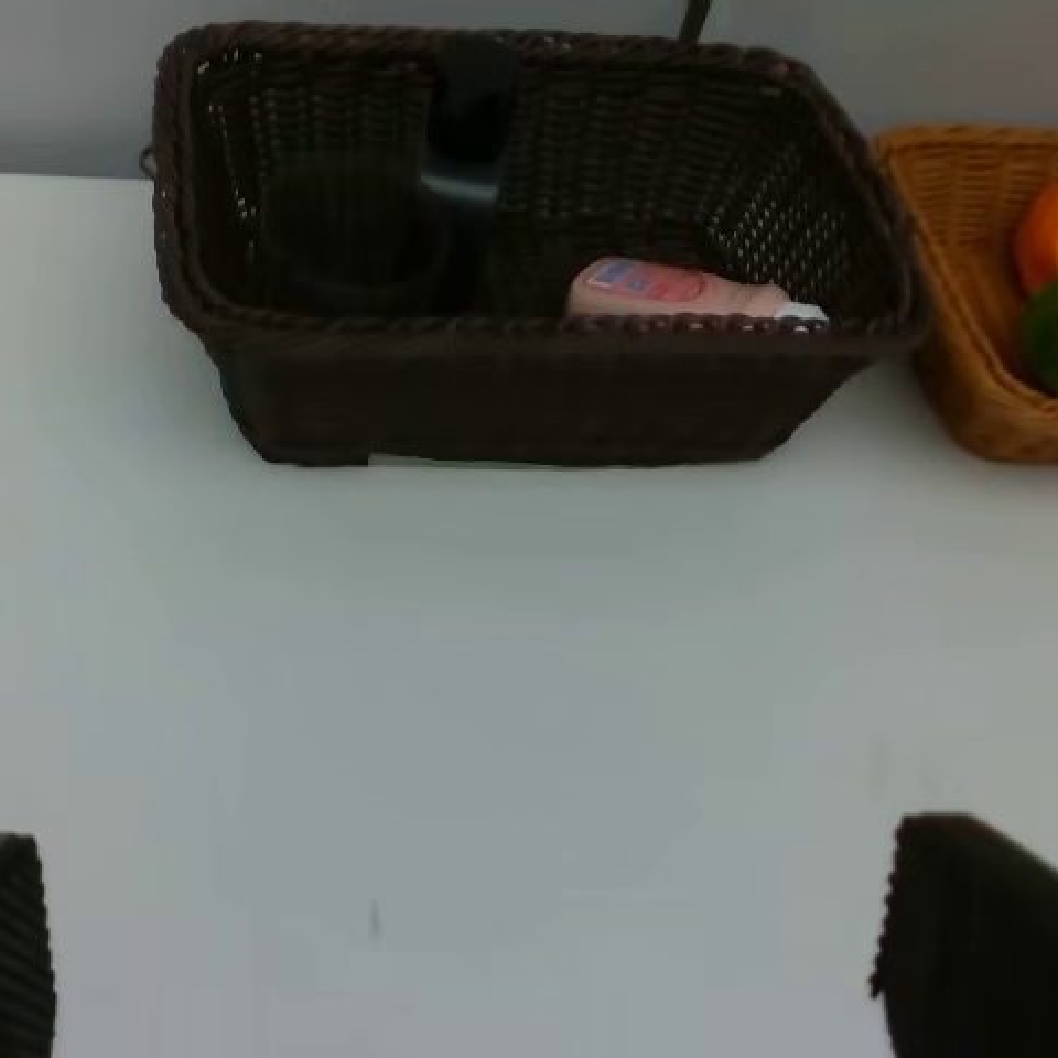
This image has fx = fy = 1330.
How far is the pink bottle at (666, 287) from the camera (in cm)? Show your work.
Actual size ≈ 8.8 cm
Edge pixels: (572, 285), (784, 291)
Size in the image = √((784 - 572)² + (291 - 285)²) = 212 px
Depth = focal length × actual size / size in the image = 1330 × 8.8 / 212 = 55.2 cm
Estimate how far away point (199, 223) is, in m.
0.492
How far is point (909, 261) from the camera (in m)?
0.510
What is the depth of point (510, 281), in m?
0.623
